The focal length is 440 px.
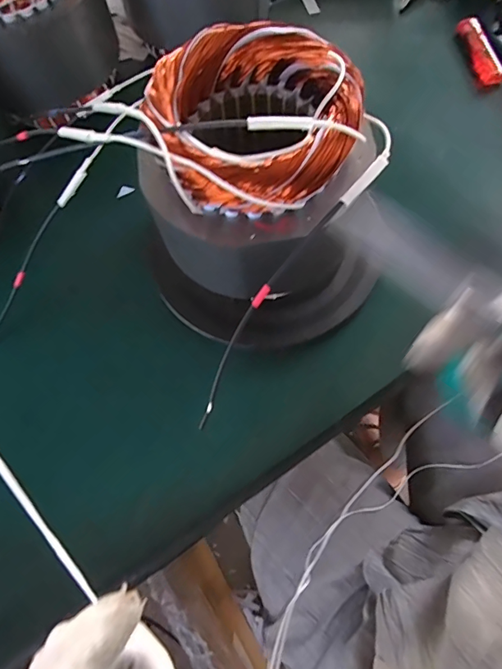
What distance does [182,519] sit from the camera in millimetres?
326

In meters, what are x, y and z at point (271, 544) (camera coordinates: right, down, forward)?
(0.023, 0.233, 0.489)

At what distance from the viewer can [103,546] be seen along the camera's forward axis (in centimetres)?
30.8

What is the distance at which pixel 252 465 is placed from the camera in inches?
13.28

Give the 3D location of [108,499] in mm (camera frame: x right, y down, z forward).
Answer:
(-105, 122, 325)

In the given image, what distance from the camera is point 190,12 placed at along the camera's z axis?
1.346 feet

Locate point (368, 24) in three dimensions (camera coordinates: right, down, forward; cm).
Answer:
(13.0, -34.2, 48.6)

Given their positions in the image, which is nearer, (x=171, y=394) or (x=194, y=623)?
(x=171, y=394)

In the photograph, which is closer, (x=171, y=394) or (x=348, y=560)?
(x=171, y=394)

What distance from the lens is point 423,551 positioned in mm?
437

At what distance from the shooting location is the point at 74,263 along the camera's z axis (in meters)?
0.382

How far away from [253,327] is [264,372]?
0.036 m

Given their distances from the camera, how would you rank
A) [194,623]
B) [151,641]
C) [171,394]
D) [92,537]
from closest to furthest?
1. [151,641]
2. [92,537]
3. [171,394]
4. [194,623]

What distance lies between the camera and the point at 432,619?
1.099ft

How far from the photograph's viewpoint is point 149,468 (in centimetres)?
33.8

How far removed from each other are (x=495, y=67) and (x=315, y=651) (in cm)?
61.0

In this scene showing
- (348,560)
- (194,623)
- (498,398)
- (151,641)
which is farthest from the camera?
(194,623)

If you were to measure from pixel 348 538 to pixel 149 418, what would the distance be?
263mm

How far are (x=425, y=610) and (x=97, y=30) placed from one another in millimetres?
578

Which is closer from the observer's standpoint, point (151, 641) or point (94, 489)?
point (151, 641)

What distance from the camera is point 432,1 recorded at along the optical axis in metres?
0.509

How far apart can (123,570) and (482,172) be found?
1.427ft

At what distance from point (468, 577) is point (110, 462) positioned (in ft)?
0.894
